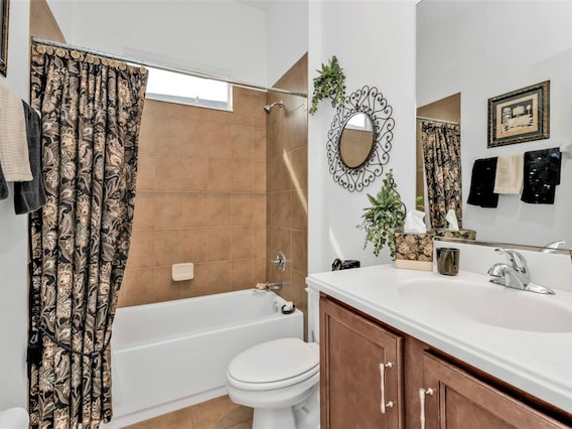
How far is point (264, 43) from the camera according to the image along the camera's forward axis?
9.04ft

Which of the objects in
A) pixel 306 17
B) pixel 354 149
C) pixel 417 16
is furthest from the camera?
pixel 306 17

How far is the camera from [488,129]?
1028 mm

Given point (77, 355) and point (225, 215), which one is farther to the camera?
point (225, 215)

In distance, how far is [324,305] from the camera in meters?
1.01

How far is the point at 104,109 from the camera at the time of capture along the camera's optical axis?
1.50 m

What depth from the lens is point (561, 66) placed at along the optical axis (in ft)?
2.76

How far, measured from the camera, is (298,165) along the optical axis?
7.06 ft

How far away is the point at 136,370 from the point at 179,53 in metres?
2.42

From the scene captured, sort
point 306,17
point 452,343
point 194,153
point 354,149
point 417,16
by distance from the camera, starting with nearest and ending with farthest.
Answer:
point 452,343 → point 417,16 → point 354,149 → point 306,17 → point 194,153

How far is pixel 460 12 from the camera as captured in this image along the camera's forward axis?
112cm

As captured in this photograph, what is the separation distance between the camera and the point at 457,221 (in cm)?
114

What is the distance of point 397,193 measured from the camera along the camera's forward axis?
134 cm

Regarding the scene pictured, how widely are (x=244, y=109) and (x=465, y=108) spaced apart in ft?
6.63

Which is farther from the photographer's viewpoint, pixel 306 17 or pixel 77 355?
pixel 306 17

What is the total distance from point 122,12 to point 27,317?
2265 mm

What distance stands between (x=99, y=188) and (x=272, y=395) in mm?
1319

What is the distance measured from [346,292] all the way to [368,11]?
1479 mm

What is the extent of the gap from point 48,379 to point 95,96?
4.55 ft

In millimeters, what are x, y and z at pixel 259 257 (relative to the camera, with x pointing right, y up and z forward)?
(-256, -418, 2787)

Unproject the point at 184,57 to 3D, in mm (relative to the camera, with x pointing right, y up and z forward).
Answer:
(-874, 1357, 2504)

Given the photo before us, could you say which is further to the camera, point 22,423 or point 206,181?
point 206,181

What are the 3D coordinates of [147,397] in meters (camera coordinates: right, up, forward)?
(-0.83, -1.09, 1.73)
